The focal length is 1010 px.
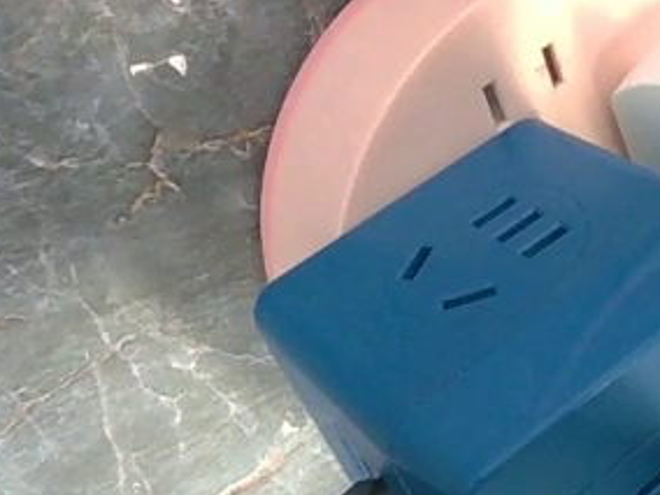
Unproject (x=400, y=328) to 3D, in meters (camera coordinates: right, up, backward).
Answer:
(0.010, -0.011, -0.137)

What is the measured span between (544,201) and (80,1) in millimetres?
74

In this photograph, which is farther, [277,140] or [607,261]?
[277,140]

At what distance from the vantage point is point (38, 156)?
0.17 metres

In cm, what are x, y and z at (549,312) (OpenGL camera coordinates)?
(2.8, -0.8, -12.8)

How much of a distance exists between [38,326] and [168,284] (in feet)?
0.07

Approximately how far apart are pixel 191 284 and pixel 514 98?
0.216ft

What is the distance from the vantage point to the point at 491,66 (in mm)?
162

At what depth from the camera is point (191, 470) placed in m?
0.20

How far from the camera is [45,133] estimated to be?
0.17 m

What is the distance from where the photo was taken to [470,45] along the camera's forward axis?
0.16 m

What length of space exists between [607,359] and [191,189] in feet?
0.29

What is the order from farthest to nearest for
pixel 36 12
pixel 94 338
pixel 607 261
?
1. pixel 94 338
2. pixel 36 12
3. pixel 607 261

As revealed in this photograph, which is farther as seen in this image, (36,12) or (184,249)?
(184,249)

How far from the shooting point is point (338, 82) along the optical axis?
0.560 feet

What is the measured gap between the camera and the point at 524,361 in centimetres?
12.3

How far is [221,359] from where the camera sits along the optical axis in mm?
196

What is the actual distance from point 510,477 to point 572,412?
0.01 m

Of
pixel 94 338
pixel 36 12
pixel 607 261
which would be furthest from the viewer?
pixel 94 338

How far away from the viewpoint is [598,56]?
170 millimetres

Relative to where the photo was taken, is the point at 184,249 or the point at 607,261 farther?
the point at 184,249

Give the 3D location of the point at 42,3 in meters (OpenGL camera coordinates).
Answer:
(-0.040, 0.034, -0.163)

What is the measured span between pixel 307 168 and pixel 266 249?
22 millimetres
